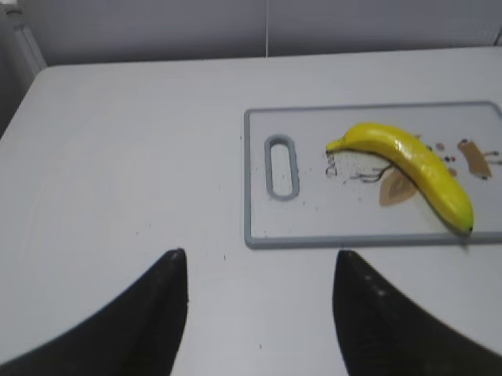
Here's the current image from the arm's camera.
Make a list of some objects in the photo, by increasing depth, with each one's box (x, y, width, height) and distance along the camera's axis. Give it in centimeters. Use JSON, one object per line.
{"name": "yellow banana", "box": [326, 122, 148, 112], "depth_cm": 44.0}
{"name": "gray cutting board", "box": [244, 102, 258, 146], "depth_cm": 45.7}

